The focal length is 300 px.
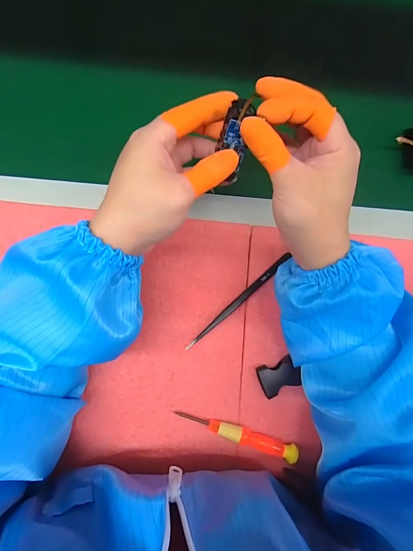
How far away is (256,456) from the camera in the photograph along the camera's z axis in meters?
0.292

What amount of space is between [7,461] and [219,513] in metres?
0.145

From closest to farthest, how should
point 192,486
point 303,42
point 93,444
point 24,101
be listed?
point 192,486 → point 93,444 → point 303,42 → point 24,101

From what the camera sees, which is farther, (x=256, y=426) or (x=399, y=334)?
(x=256, y=426)

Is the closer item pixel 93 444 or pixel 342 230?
pixel 342 230

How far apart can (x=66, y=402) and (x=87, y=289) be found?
0.358 feet

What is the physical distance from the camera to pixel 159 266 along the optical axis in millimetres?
299

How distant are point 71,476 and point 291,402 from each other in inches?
7.93

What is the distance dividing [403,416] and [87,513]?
0.757ft

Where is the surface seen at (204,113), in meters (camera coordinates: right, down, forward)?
(-0.002, -0.112, 0.210)

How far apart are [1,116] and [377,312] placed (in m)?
1.521

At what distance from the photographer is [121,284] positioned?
217 millimetres

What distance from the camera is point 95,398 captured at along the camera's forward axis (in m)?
0.284

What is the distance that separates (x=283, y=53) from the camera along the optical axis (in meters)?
0.958

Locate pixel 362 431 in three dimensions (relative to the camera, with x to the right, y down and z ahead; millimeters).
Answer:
(108, 109, 212)

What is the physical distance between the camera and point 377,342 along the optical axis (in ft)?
0.753

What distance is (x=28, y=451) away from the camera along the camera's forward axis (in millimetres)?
206

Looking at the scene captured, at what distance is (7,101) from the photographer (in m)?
1.212

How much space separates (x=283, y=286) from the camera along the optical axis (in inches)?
9.77

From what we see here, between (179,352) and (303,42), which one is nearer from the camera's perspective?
(179,352)

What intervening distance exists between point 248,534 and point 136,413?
13.4 centimetres

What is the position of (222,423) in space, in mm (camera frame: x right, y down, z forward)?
(15, 137, 281)

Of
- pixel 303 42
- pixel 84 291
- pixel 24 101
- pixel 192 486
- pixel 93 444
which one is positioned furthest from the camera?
pixel 24 101
